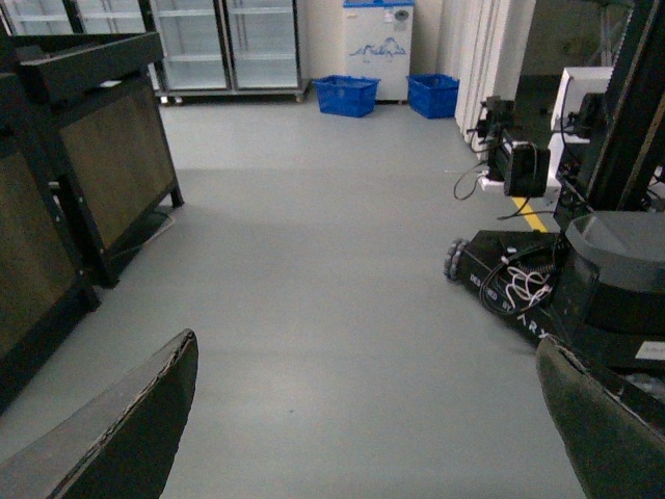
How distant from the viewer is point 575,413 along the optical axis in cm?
8.4

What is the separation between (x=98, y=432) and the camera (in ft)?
0.22

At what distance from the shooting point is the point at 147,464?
0.254 feet

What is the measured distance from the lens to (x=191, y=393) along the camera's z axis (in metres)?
0.10

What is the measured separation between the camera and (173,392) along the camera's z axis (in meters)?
0.08

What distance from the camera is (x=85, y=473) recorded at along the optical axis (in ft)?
0.20

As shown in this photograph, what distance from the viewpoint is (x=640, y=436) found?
0.226 ft

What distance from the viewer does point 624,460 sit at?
0.07 metres

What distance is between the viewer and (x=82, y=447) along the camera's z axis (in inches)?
2.49

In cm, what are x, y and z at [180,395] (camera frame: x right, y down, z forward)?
(-3.3, 3.0, 8.8)

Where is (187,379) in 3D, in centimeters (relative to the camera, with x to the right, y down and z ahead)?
(-3.3, 2.8, 9.2)

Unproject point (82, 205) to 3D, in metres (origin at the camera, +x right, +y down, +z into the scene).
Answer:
(-0.760, -0.149, 1.245)
